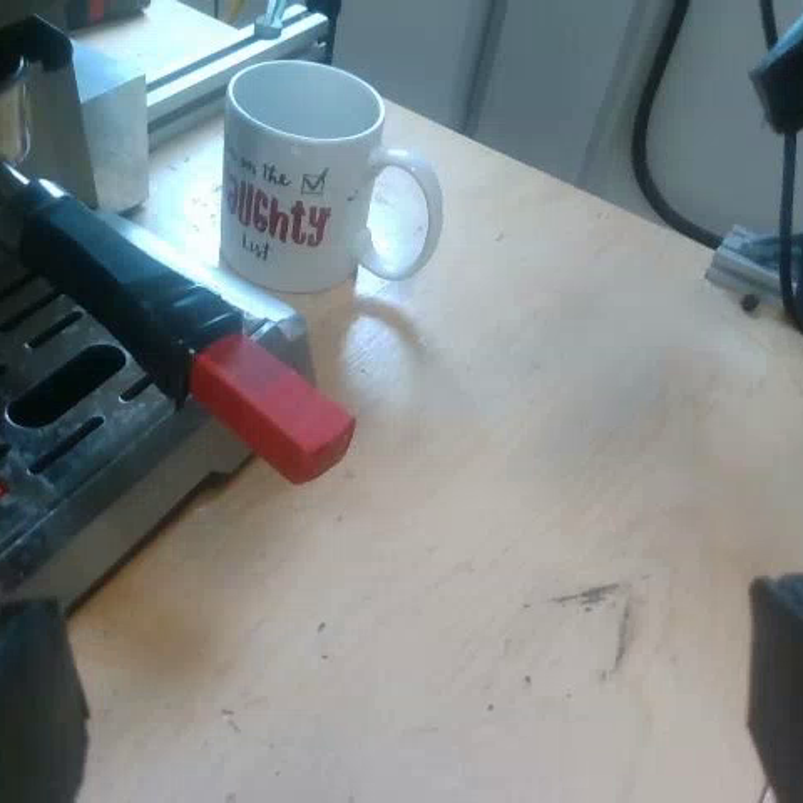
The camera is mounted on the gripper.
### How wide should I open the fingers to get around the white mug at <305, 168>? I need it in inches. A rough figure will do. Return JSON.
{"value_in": 4}

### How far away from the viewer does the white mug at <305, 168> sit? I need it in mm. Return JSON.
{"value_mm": 499}

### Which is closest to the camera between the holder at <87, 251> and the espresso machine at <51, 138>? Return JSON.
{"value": "holder"}

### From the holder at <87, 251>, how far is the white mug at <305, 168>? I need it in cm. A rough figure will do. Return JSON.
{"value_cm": 21}

